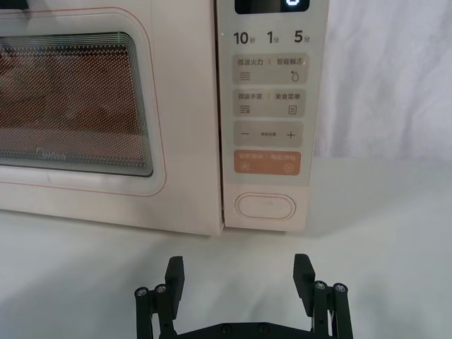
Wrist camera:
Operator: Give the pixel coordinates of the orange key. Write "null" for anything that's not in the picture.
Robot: 268,162
